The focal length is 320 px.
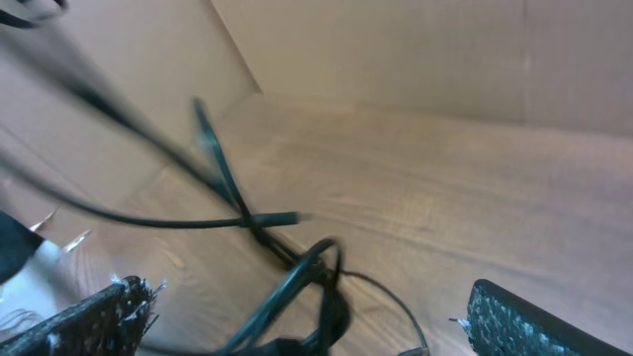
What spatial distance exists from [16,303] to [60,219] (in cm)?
22.6

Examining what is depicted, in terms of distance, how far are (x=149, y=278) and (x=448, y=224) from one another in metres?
0.590

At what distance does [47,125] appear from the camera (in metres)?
0.817

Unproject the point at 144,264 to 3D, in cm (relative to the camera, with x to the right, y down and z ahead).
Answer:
(-37.4, 19.4, 70.6)

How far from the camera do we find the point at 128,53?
888 mm

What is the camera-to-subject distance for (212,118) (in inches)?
43.30

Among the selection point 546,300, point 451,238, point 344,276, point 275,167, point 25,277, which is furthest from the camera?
point 25,277

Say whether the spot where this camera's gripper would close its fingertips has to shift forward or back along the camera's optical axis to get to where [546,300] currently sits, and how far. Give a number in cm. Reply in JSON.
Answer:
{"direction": "forward", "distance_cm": 25.7}

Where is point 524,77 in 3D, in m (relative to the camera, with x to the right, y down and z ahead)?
(0.323, -0.152, 0.488)

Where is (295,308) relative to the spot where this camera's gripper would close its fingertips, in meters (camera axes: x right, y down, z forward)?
(-0.028, 0.160, 0.380)

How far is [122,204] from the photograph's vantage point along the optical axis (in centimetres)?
96.6

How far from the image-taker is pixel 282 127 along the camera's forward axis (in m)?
0.882

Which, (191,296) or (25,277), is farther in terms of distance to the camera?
(25,277)

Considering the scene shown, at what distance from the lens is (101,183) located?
0.928 meters

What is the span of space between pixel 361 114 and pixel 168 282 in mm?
553

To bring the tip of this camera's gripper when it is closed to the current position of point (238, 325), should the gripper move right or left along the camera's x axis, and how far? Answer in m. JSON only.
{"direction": "left", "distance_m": 0.116}

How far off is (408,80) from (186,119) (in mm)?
725

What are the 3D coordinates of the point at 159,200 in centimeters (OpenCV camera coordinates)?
(-42.7, 6.5, 88.6)

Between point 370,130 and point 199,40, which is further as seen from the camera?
point 199,40

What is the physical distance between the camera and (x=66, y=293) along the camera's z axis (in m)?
0.757

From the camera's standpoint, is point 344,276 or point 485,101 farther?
point 485,101

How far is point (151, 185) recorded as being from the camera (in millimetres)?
973

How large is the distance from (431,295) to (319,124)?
510 millimetres

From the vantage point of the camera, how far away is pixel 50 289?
2.615 ft

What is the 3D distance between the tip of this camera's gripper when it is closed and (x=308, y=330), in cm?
39.1

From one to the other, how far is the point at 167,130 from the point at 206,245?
1.705 ft

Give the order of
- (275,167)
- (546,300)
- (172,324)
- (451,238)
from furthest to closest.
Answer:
(275,167) > (172,324) > (451,238) > (546,300)
